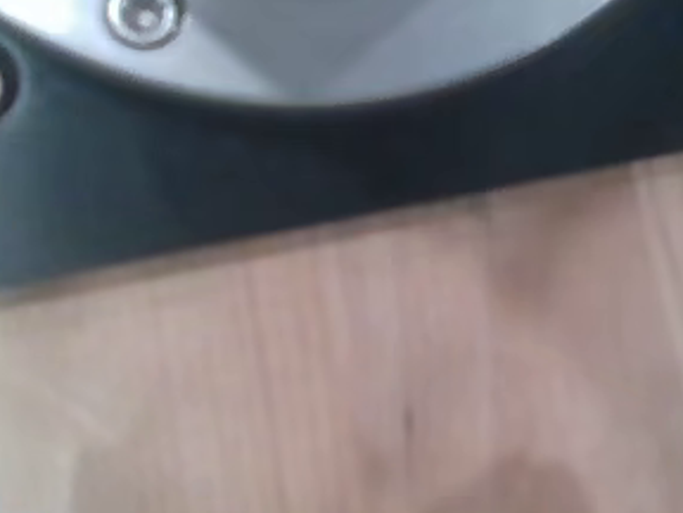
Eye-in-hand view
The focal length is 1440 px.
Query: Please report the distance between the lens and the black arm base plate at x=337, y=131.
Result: 164 millimeters
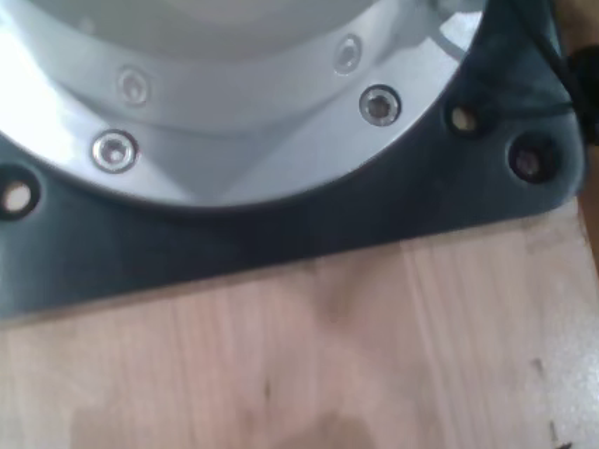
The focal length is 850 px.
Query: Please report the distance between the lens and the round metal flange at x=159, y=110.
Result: 123 millimeters
